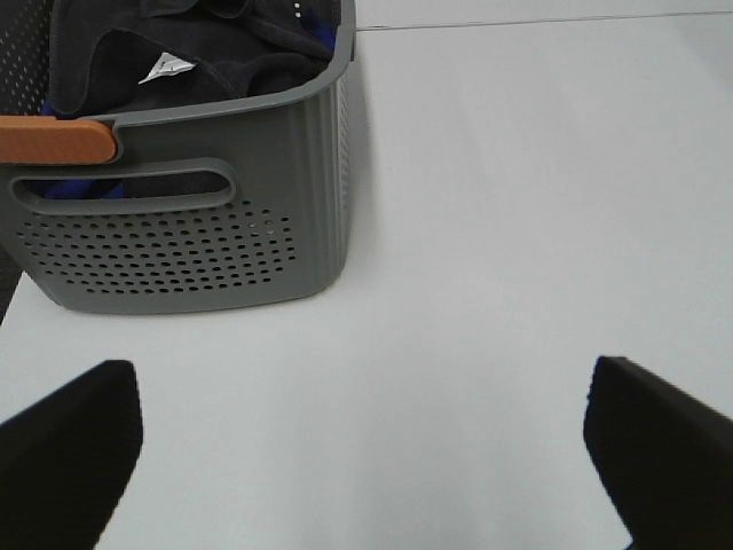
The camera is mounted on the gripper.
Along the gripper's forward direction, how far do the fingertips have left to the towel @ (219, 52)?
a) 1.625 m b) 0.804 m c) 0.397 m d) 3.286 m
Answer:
c
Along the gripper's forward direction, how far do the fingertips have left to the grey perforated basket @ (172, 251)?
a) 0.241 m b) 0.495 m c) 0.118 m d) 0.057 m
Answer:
a
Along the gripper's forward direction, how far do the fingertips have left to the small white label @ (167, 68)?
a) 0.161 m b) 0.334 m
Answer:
b
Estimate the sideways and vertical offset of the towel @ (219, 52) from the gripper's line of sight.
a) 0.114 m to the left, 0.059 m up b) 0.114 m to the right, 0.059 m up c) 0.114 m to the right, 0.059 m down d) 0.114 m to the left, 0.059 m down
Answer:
a
